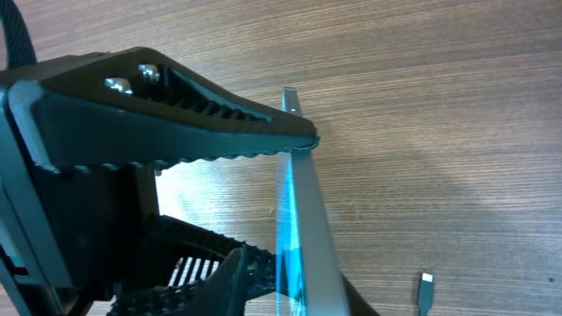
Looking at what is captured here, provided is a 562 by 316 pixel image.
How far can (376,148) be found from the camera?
29.4 centimetres

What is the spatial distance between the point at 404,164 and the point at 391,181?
2.1 centimetres

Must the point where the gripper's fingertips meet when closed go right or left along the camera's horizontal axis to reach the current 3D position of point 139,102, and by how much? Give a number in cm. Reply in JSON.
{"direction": "left", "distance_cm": 3.9}

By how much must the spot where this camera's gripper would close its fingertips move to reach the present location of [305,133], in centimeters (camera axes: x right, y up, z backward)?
(1.0, 4.3, -0.7)

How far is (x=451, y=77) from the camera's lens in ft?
0.964

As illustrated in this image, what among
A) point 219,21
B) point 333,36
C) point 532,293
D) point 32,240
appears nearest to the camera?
point 32,240

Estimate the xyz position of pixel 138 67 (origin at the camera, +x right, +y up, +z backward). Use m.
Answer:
(-0.051, 0.033, -0.102)

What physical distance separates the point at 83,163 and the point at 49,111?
17 mm

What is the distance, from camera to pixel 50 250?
0.090 m

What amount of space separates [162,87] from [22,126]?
0.165 feet

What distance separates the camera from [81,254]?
10.1 cm

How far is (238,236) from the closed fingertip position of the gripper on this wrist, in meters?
0.219

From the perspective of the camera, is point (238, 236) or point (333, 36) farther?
point (333, 36)

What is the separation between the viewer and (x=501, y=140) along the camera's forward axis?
27.0 cm

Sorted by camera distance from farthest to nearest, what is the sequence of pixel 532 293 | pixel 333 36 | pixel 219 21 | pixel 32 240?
pixel 219 21 > pixel 333 36 > pixel 532 293 > pixel 32 240

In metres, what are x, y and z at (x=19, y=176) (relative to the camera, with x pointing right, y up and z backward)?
(-0.071, -0.005, -0.077)

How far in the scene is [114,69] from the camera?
9.0 cm

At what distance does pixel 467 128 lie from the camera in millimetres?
279

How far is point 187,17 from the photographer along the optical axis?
391 mm

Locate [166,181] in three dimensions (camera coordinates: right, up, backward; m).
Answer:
(-0.133, -0.029, -0.338)

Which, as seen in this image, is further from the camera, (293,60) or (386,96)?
(293,60)

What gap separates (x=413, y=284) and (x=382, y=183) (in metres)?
0.097

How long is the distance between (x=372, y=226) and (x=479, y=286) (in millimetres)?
101

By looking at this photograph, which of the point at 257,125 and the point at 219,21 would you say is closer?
the point at 257,125

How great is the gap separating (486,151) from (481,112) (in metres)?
0.039

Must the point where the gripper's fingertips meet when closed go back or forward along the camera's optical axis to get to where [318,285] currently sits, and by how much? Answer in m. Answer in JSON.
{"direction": "back", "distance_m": 0.029}

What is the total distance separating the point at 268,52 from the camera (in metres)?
0.349
